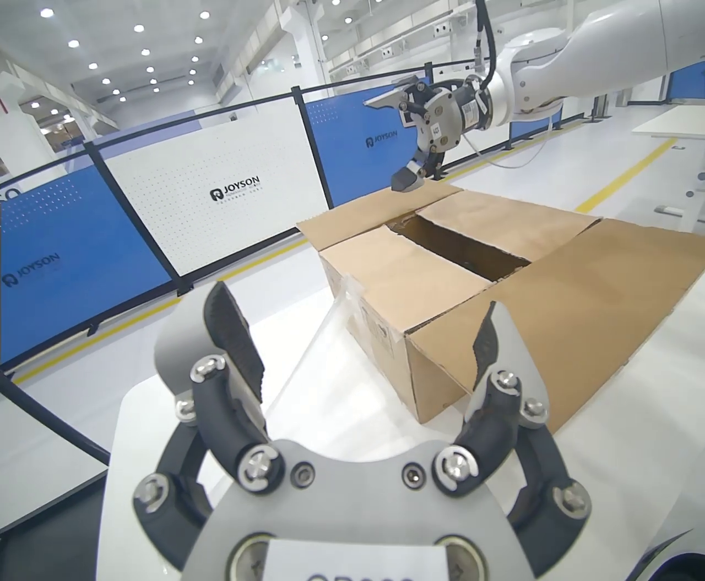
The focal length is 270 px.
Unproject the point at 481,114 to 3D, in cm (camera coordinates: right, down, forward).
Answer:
(16.1, -23.5, 33.9)

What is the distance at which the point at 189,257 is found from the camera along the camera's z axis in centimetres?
214.4

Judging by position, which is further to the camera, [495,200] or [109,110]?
[109,110]

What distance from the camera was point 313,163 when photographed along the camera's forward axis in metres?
2.391

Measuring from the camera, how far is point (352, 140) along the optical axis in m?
2.497

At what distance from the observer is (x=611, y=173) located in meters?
2.346

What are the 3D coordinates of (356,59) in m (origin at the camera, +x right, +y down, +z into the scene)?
(-0.092, -5.246, 5.719)

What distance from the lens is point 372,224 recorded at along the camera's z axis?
44.7 cm

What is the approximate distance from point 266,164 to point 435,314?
238.1 centimetres

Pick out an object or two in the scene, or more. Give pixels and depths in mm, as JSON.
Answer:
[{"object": "white worktop", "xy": [342, 396], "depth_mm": 380}]

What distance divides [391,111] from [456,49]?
14.897 ft

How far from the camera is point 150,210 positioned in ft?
6.156

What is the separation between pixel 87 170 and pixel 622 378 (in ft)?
8.703

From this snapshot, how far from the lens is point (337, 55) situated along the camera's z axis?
18.926 ft

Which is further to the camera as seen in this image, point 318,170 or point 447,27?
point 447,27

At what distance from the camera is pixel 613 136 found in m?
3.290

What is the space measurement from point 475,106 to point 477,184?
2.930 m

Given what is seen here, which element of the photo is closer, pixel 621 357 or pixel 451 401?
pixel 621 357
